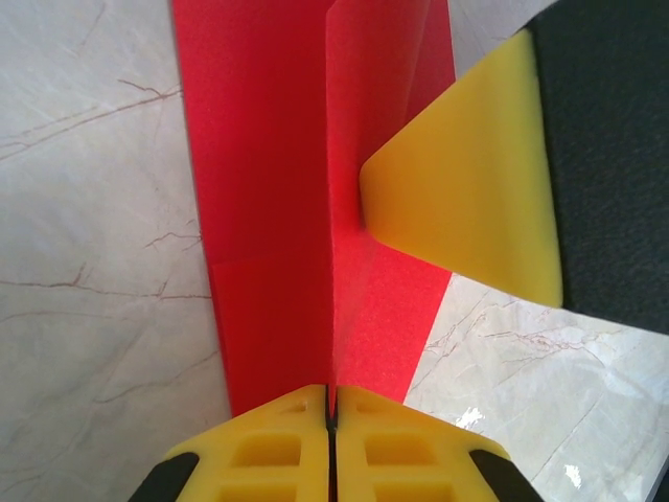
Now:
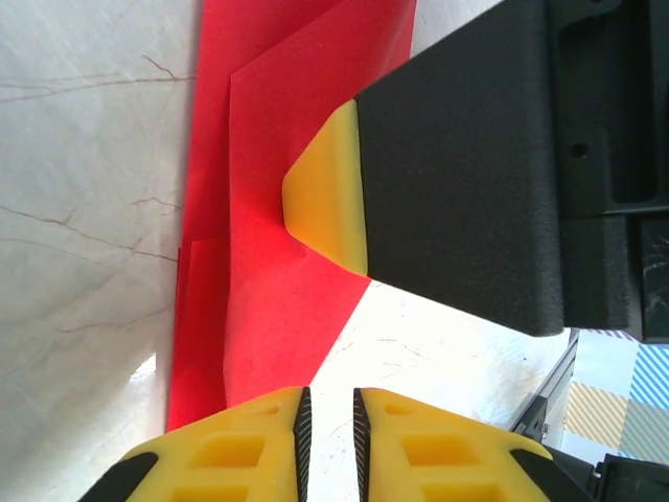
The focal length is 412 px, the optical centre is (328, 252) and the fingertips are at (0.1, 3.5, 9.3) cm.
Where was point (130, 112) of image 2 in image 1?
[119, 145]
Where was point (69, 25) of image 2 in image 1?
[28, 69]
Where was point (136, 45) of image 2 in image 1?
[108, 71]
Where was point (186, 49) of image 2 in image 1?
[168, 60]
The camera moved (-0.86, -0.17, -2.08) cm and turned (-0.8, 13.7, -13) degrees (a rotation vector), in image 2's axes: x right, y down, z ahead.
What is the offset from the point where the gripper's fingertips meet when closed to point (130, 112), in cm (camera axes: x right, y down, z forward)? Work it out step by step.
Match in image 1: (119, 145)
Lens distortion: small
Corrected for the turn = (119, 145) rotated by (0.8, -13.7, 13) degrees = (12, 56)
Shift in x = 12 − 130 = -118 px
Pixels from centre = 12 − 328 = -316 px
Depth = (focal length × move right − pixels from centre × move ahead) ÷ shift = (412 × (-0.86) − (-316) × (-2.08)) ÷ (-118) = (-354.32 − 657.28) ÷ (-118) = -1011.6 ÷ (-118) = 8.6 cm
Right of the camera = (x − centre x) × depth ÷ focal length = (130 − 328) × 8.6 ÷ 412 = -4.1 cm
Down from the camera = (y − centre y) × depth ÷ focal length = (112 − 252) × 8.6 ÷ 412 = -2.9 cm
Offset = (right, down, depth) − fingertips = (-4.1, -2.9, 8.6) − (0.1, 3.5, 9.3) = (-4.2, -6.4, -0.7) cm
Would closing now pinch that exact spot? no
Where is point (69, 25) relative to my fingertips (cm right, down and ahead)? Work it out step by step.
Match in image 1: (28, 69)
Lens distortion: small
Corrected for the turn = (28, 69) rotated by (0.8, -13.7, 13) degrees = (-93, -73)
Shift in x = -93 − 69 = -162 px
Pixels from centre = -93 − 328 = -421 px
Depth = (focal length × move right − pixels from centre × move ahead) ÷ shift = (412 × (-0.86) − (-421) × (-2.08)) ÷ (-162) = (-354.32 − 875.68) ÷ (-162) = -1230 ÷ (-162) = 7.6 cm
Right of the camera = (x − centre x) × depth ÷ focal length = (69 − 328) × 7.6 ÷ 412 = -4.8 cm
Down from the camera = (y − centre y) × depth ÷ focal length = (25 − 252) × 7.6 ÷ 412 = -4.2 cm
Offset = (right, down, depth) − fingertips = (-4.8, -4.2, 7.6) − (0.1, 3.5, 9.3) = (-4.9, -7.7, -1.7) cm
Would closing now pinch that exact spot? no
